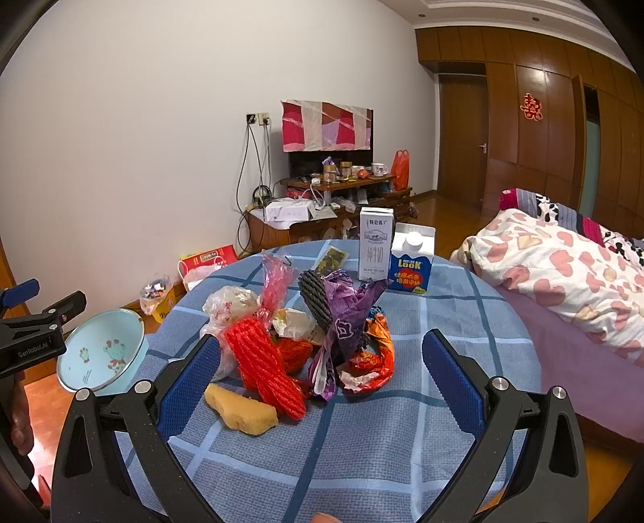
Please tell me the depth of the spot at (337, 156) as seen from the camera. Roughly is fine. Write numbers in words. Six feet
Please tell me the depth of the spot at (517, 198) as seen from the camera. Roughly is fine. Write numbers in words. Four feet
Please tell me the depth of the spot at (429, 316) as seen from the camera. Roughly is fine. Write numbers in words. One foot
Please tell me the depth of the spot at (479, 85) as seen from the camera. Roughly is fine. Write numbers in words. Eight feet
Please tell me the depth of the spot at (312, 150) as seen from the camera. Roughly is fine. Write numbers in words. Five feet
Please tell me the depth of the spot at (244, 144) as seen from the camera. Roughly is fine. Write numbers in words. Five feet
